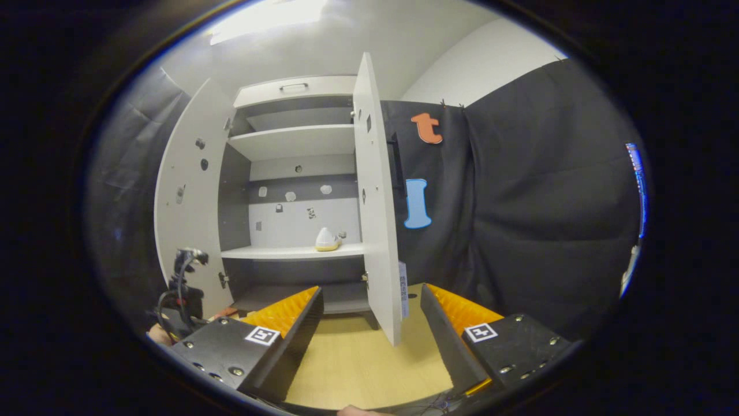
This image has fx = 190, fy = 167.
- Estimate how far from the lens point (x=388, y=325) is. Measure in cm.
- I'd say 30.8 cm.
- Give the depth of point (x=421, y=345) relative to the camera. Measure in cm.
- 41.5 cm, roughly.
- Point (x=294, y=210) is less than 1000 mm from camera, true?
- yes
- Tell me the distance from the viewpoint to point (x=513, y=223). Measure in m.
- Roughly 0.776 m.
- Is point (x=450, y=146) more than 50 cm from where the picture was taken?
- yes
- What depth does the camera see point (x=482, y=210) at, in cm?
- Close to 101.1 cm.
